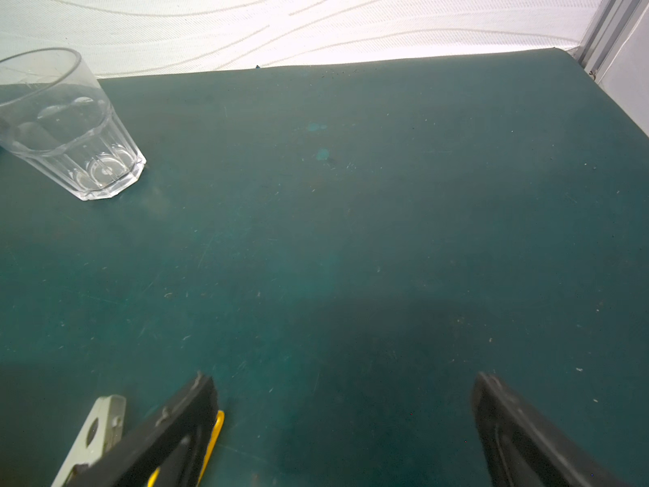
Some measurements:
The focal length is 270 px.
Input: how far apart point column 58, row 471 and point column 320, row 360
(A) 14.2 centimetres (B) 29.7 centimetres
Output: (A)
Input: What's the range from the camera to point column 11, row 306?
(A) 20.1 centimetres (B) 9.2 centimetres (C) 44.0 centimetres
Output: (A)
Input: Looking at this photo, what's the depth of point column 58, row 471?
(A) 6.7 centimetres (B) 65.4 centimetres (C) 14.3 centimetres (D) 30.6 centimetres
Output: (C)
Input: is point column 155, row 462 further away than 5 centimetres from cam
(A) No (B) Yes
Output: (B)
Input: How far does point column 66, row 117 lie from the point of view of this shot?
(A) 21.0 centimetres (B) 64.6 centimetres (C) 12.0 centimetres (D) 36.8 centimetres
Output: (A)
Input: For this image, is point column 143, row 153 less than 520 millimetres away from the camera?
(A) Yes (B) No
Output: (A)
